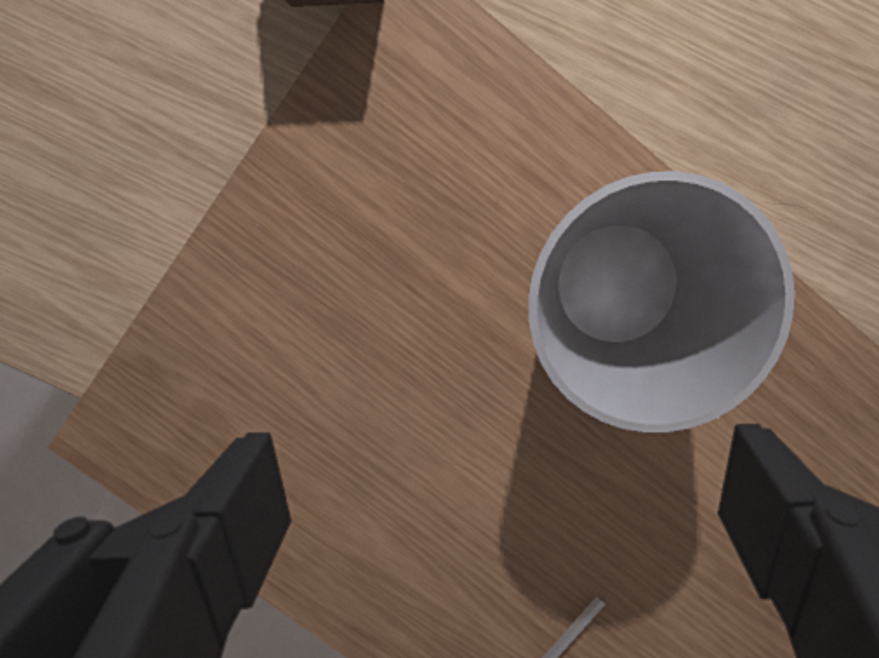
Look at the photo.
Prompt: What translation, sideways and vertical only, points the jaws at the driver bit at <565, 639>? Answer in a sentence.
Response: You'd go 36 mm right and 207 mm down.

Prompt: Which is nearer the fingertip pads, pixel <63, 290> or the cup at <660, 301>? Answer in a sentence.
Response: Closest is the cup at <660, 301>.

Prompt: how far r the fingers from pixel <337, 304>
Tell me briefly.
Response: 188 mm.

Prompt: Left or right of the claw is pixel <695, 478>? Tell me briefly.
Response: right

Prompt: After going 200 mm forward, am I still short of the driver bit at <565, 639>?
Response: no

